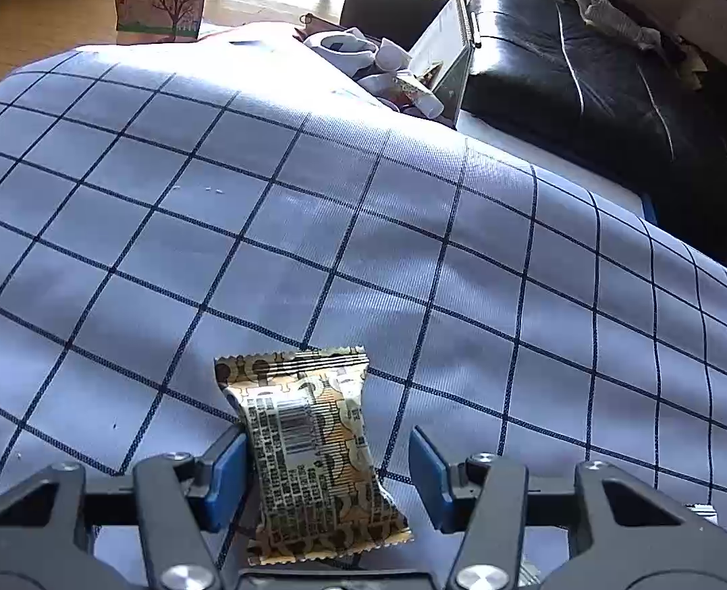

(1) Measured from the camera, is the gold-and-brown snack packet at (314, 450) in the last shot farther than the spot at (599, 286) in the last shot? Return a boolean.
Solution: False
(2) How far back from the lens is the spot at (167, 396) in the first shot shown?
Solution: 16.4 centimeters.
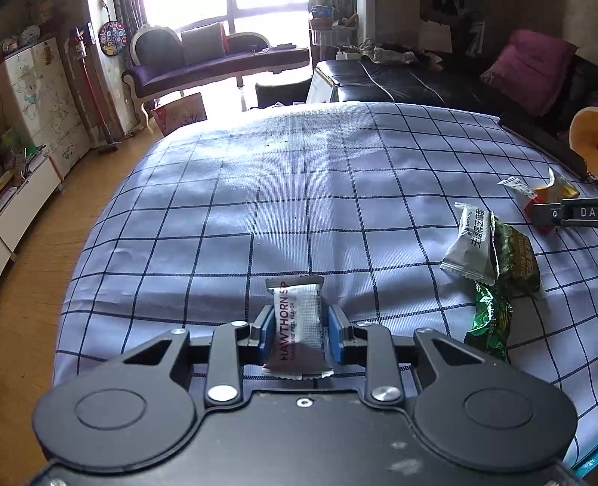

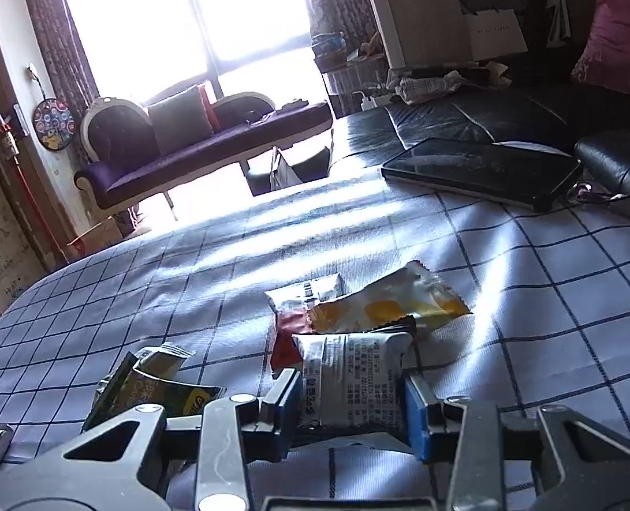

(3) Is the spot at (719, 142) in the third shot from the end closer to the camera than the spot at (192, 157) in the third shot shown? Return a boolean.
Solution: True
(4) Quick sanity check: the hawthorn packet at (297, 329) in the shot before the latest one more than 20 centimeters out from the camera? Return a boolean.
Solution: False
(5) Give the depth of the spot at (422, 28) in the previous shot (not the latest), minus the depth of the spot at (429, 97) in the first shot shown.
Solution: 86.3 centimeters.
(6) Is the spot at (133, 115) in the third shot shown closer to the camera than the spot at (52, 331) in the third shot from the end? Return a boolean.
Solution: False
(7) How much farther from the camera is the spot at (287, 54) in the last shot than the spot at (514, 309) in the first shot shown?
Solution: 250.7 centimeters.
